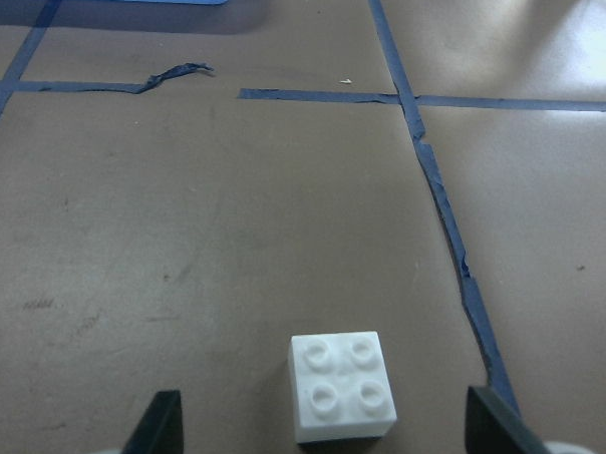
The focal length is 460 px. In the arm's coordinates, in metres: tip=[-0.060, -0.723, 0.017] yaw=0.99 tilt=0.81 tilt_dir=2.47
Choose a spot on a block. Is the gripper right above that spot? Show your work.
Block: pixel (343, 388)
Spot straight below the gripper: (322, 403)
Error right in the picture ≈ 0.006 m
Error up in the picture ≈ 0.002 m
Picture right, in the arm's axes = (cos(yaw), sin(yaw)) = (cos(0.99), sin(0.99)) = (0.549, 0.836)
Picture up, in the arm's axes = (-sin(yaw), cos(yaw)) = (-0.836, 0.549)
Move = error right × picture right + error up × picture up = 0.006 × (0.549, 0.836) + 0.002 × (-0.836, 0.549) = (0.002, 0.006) m
Goal = tip + move = (-0.060, -0.723) + (0.002, 0.006) = (-0.058, -0.717) m
Length of the move = √(0.002² + 0.006²) = 0.006 m
Lined up (within 0.02 m)? 0.006 < 0.02, so yes
